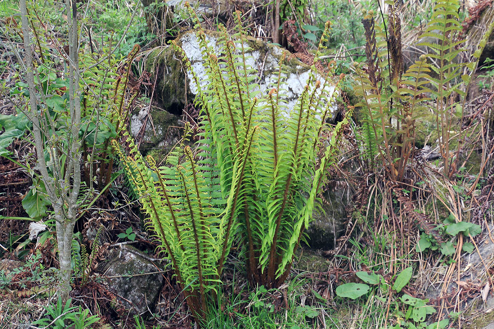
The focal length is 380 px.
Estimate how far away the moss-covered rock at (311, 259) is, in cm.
270.3
